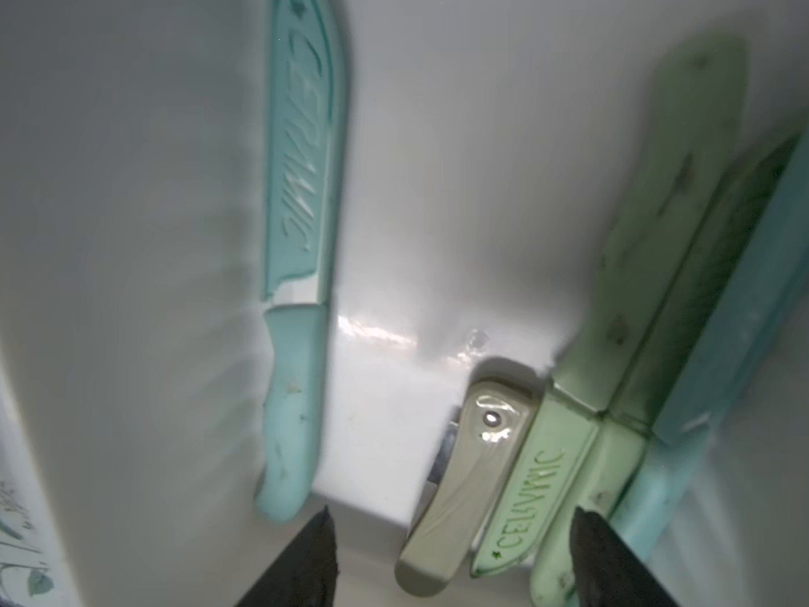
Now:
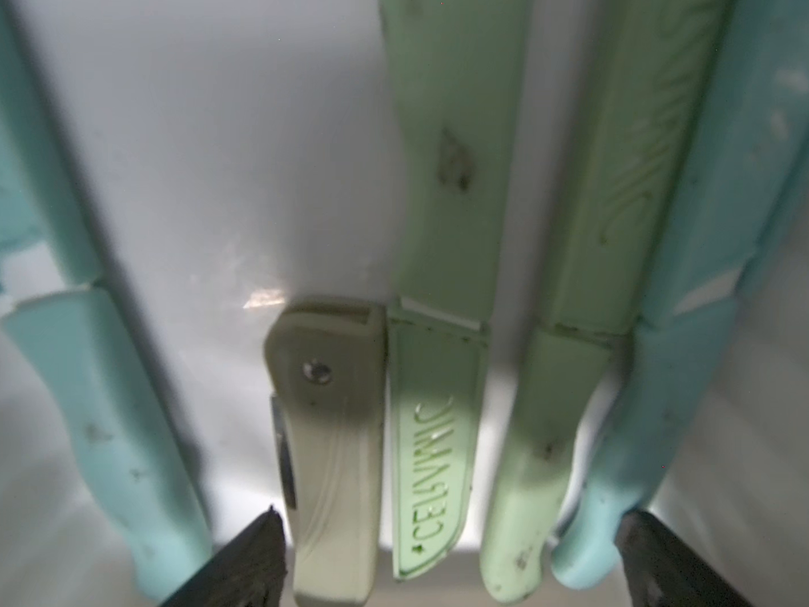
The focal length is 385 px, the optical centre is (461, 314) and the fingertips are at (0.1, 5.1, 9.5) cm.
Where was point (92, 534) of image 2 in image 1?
[251, 454]
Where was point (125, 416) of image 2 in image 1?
[312, 380]
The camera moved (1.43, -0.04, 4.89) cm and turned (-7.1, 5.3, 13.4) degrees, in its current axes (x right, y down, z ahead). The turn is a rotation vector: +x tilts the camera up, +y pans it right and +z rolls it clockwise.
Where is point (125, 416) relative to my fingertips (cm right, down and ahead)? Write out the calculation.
Match in image 1: (312, 380)
Lens distortion: small
Without the rotation = (312, 380) rotated by (7.1, -5.3, -13.4) degrees = (288, 371)
Disparity in x = 288 - 125 = 163 px
Pixels from centre = 288 - 461 = -173 px
Depth = (focal length · move right - pixels from centre · move ahead) / disparity = (385 · 1.43 - (-173) · 4.89) / 163 = (550.55 - (-845.97)) / 163 = 1396.52 / 163 = 8.6 cm
Right of the camera ≈ -7.5 cm
Down from the camera ≈ 2.1 cm
Offset = (right, down, depth) - fingertips = (-7.5, 2.1, 8.6) - (0.1, 5.1, 9.5) = (-7.6, -3.0, -0.9) cm
Between the fingers? no
